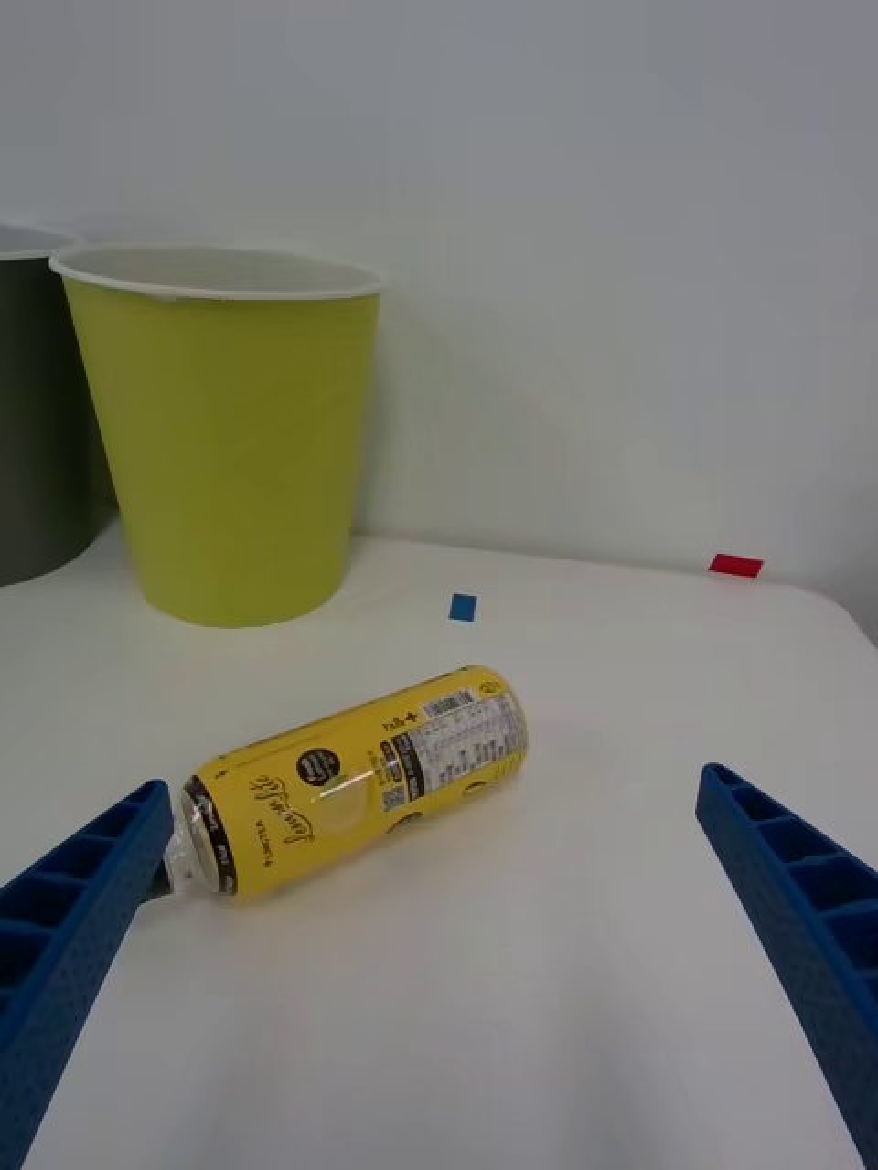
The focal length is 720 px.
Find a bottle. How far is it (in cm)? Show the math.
Location: (278, 810)
Opposite edges: (314, 722), (361, 847)
Span in pixels = sqrt((361 - 314)**2 + (847 - 722)**2) = 134 px
Physical span ~ 6.2 cm
Depth = focal length * physical span / span in pixels = 720 * 6.2 / 134 = 33.3 cm
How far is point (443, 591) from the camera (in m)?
0.578
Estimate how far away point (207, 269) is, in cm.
53.2
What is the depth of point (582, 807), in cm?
39.2
